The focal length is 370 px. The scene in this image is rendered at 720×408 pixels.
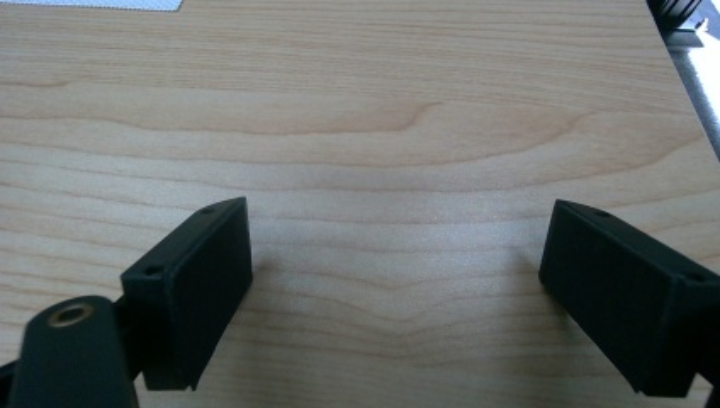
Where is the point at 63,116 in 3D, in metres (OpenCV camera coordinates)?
(-0.123, -0.036, 0.152)

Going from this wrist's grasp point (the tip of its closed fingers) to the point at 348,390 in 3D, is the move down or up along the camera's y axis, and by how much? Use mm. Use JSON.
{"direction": "down", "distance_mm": 49}

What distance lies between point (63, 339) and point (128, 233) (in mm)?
87

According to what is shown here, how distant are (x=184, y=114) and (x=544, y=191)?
0.481 feet

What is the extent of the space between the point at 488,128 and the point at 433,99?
26 mm

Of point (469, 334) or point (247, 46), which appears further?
point (247, 46)

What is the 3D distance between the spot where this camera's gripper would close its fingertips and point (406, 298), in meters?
0.027

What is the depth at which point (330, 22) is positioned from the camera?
0.581ft

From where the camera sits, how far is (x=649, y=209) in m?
0.135

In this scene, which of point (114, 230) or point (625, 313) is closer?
point (625, 313)

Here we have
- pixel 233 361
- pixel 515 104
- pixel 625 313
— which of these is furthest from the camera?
pixel 515 104

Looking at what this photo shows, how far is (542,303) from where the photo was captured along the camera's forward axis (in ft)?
0.400

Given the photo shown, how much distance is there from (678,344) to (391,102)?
120mm

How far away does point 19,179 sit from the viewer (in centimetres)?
13.9

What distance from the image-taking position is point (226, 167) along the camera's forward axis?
0.142 meters

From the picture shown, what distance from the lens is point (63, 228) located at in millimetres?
131

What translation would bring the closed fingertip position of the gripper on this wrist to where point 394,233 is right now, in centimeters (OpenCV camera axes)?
(0.4, 0.4, 1.8)

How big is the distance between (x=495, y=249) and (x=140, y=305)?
10.7 centimetres

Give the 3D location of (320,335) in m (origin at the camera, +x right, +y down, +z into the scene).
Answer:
(-0.012, 0.042, 0.117)

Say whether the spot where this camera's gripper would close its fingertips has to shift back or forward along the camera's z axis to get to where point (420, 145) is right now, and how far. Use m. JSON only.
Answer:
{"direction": "forward", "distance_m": 0.034}

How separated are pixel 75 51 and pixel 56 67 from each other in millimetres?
11

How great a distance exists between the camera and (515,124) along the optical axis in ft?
0.495

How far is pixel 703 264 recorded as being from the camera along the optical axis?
0.128 meters

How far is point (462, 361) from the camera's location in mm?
114

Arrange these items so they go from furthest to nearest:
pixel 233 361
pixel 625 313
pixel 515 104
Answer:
pixel 515 104
pixel 233 361
pixel 625 313

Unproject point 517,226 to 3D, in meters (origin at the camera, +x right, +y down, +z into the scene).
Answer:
(0.056, 0.008, 0.132)

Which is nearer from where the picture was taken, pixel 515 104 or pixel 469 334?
pixel 469 334
